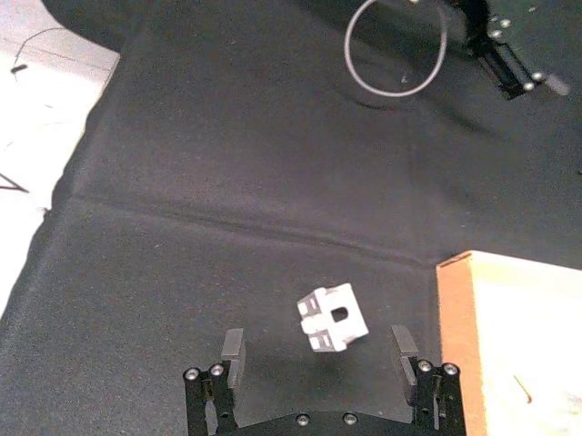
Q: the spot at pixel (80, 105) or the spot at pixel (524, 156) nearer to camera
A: spot at pixel (524, 156)
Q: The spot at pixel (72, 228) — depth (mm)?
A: 219
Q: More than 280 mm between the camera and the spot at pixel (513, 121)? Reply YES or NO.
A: YES
